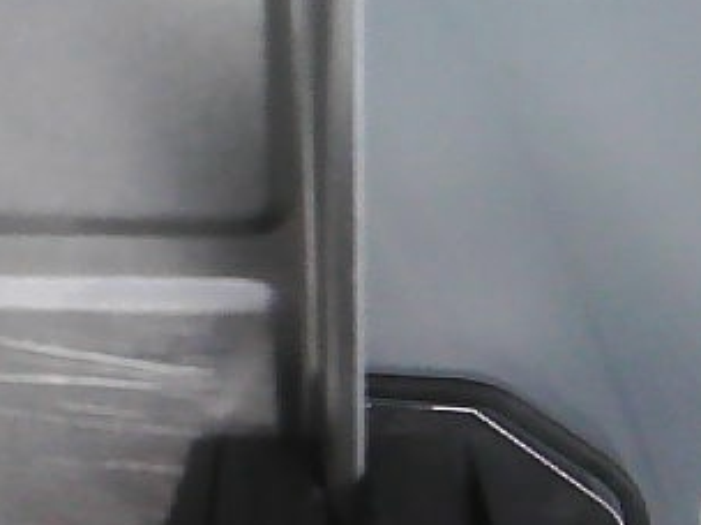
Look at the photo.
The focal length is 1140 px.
Depth to the spot at pixel (x=513, y=118), please. Use cm. Answer: 98.9
How far does the spot at pixel (x=121, y=394) lie from the point of view of this shot in cm? Answer: 12.4
Which is nearer in depth, the spot at pixel (x=139, y=387) or the spot at pixel (x=492, y=169)? Answer: spot at pixel (x=139, y=387)
Is the spot at pixel (x=575, y=194) nearer the camera than the spot at pixel (x=420, y=275) is? Answer: yes
Estimate how far from the lens the spot at pixel (x=79, y=95) is. Use cm. Answer: 11.4
